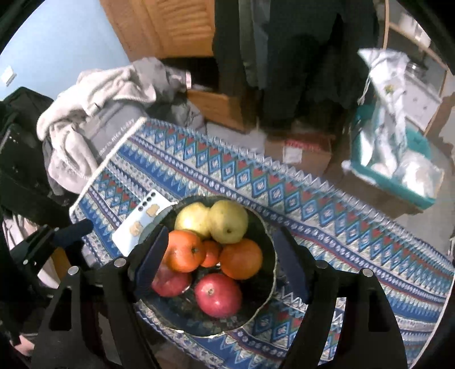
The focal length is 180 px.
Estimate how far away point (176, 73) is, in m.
0.746
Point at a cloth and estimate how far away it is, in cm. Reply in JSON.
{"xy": [215, 169], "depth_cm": 37.2}
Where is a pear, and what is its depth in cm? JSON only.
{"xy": [228, 218], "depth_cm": 23.1}
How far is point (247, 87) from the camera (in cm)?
49.9
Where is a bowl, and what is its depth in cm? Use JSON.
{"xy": [179, 313], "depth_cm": 24.4}
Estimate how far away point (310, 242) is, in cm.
24.4
